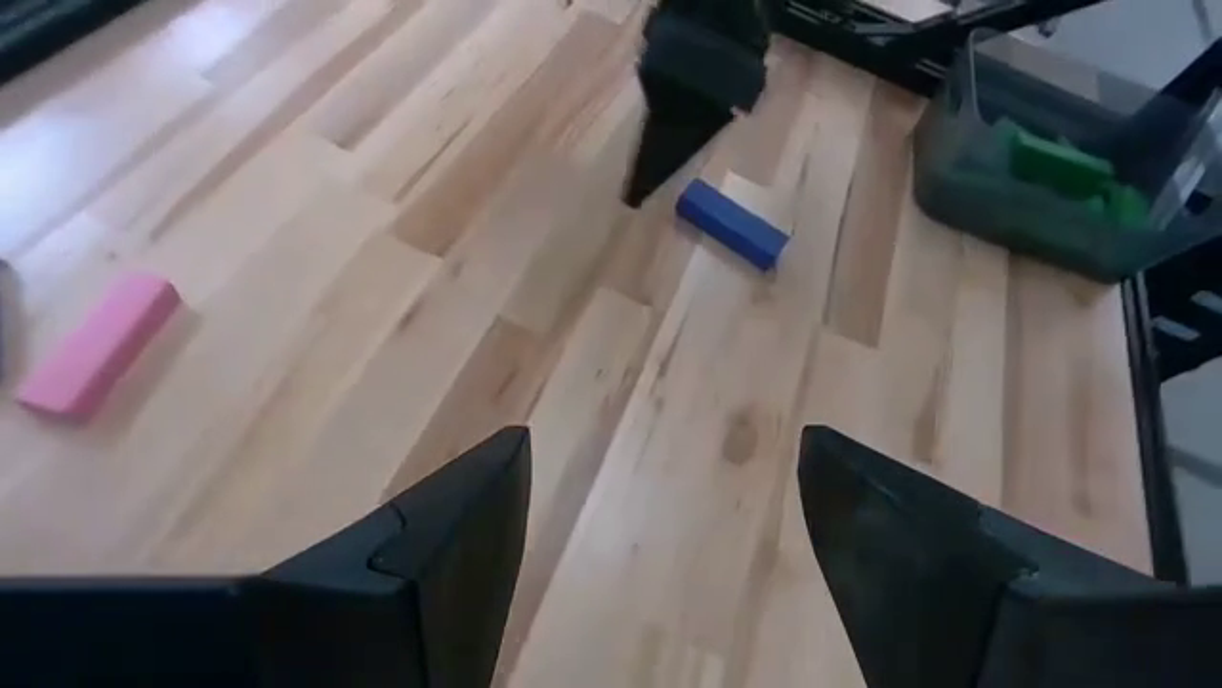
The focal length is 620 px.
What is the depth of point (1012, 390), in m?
0.40
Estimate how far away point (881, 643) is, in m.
0.08
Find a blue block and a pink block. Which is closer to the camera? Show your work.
Blue block: at (707, 209), depth ≈ 41.0 cm
Pink block: at (65, 388), depth ≈ 26.9 cm
Depths: 26.9 < 41.0
Answer: pink block
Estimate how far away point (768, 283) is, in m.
0.41
